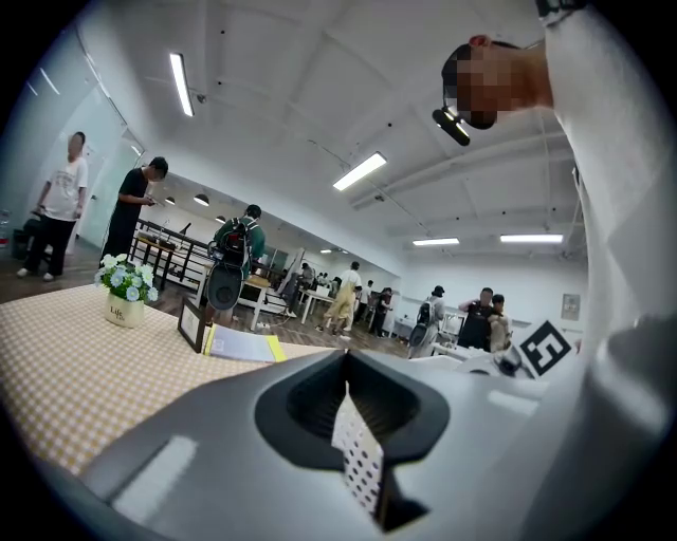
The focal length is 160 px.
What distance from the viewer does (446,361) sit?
0.328 meters

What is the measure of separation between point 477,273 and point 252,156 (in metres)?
6.390

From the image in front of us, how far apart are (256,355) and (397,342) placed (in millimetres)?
4417

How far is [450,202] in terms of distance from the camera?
2840 millimetres

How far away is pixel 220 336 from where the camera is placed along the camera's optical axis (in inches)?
17.39

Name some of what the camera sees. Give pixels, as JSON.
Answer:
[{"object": "white ceiling", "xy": [296, 75]}]

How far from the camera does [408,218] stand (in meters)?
3.966

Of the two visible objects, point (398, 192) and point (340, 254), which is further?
point (340, 254)

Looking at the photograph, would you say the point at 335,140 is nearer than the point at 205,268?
No

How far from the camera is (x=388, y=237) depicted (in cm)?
497.3

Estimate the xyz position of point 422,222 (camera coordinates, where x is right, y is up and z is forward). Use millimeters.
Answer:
(2136, 1272, 3860)

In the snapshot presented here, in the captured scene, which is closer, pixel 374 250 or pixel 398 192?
pixel 398 192

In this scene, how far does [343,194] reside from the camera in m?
4.012

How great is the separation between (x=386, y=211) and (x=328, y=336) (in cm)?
342.6

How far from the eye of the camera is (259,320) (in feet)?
8.719

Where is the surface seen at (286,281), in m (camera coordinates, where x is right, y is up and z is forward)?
(-1.150, -0.232, 3.202)

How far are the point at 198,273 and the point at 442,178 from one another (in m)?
5.155

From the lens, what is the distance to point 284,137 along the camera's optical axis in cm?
265.9
